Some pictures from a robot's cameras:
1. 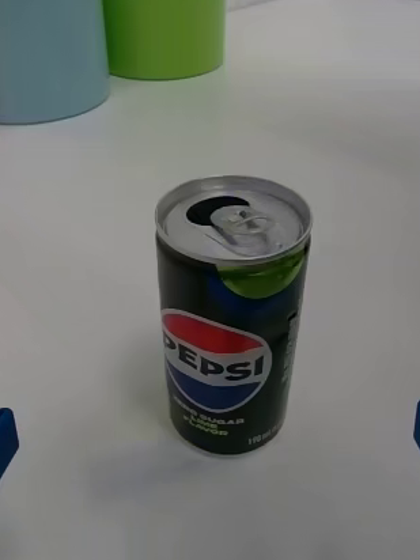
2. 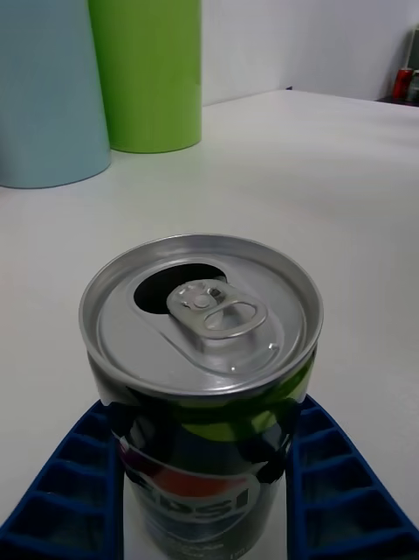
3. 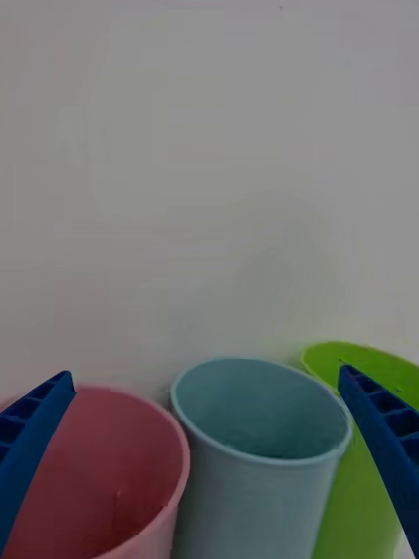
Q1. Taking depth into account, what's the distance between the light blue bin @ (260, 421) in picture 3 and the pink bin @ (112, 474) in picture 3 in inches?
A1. 6.8

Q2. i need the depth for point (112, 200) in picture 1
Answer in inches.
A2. 15.0

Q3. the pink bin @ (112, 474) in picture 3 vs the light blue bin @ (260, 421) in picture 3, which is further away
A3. light blue bin

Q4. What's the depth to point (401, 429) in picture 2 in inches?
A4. 6.2

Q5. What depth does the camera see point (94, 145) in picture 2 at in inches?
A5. 15.7

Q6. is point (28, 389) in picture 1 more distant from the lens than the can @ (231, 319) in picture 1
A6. Yes.

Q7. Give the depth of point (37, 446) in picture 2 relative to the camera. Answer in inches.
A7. 6.0

